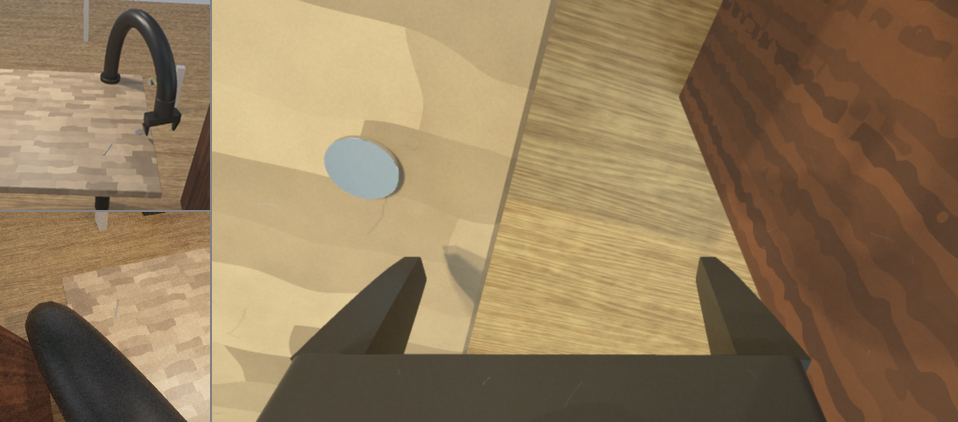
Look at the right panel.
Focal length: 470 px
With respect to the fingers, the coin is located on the left.
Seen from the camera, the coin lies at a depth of 0.15 metres.
